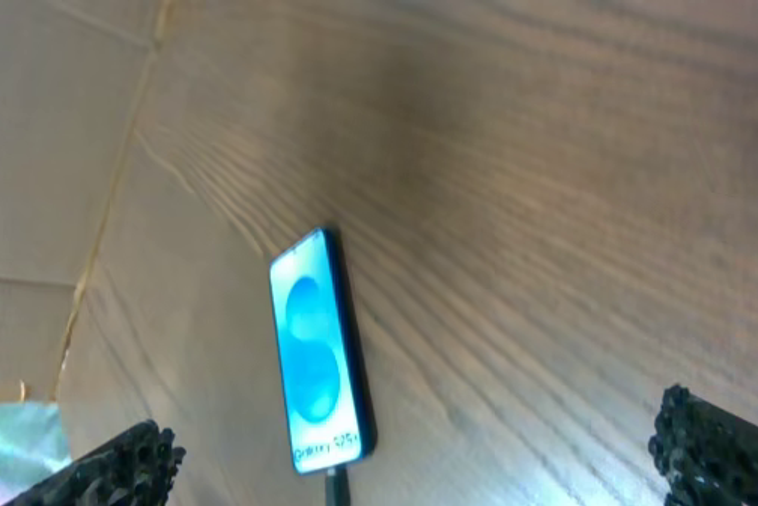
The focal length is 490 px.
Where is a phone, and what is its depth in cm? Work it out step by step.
Location: (324, 377)
Edges: (305, 237), (335, 464)
Apparent span = √((335 - 305)² + (464 - 237)²) = 229 px
Physical span ≈ 15.5 cm
Distance = focal length × physical span / apparent span = 490 × 15.5 / 229 = 33.2 cm
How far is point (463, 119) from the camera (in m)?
0.283
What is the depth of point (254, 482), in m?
0.372
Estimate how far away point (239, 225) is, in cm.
44.5
